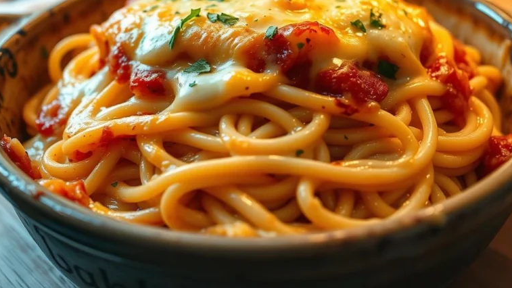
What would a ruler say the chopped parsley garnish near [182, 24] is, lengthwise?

13 mm

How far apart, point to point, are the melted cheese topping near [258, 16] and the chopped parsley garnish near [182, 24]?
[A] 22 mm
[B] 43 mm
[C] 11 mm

[A]

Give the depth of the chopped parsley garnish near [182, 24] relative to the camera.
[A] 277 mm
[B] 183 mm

[A]

